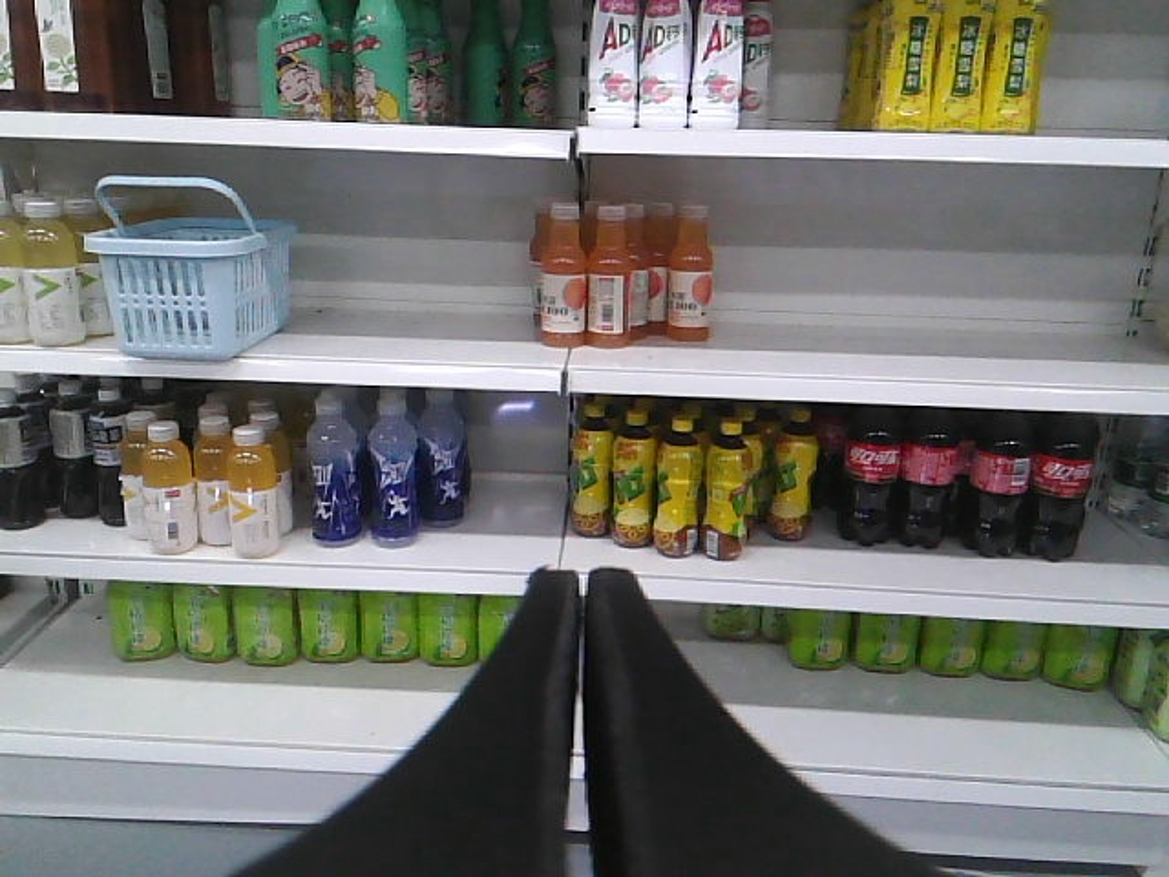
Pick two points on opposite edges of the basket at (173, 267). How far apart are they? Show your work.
Actual size ≈ 25.5 cm
Edges: (102, 264), (289, 273)
Apparent size = √((289 - 102)² + (273 - 264)²) = 187 px
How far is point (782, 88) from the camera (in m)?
1.366
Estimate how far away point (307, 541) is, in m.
1.326
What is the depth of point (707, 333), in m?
1.333
